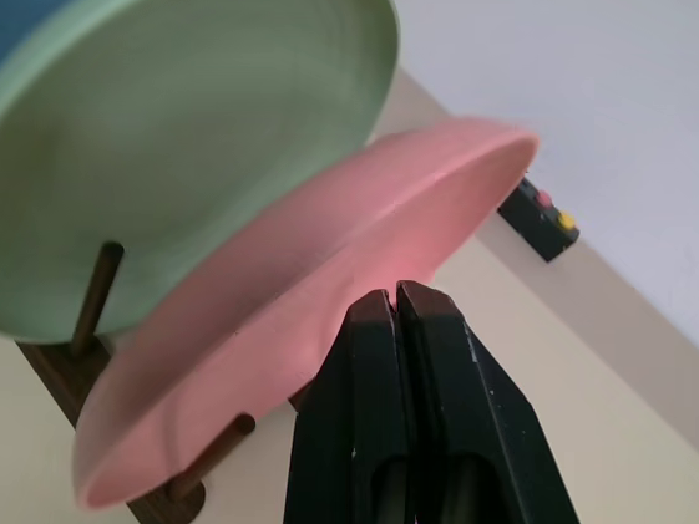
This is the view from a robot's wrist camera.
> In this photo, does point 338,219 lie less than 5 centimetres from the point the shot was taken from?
no
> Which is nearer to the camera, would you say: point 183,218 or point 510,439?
point 510,439
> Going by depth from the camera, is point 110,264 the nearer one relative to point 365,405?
no
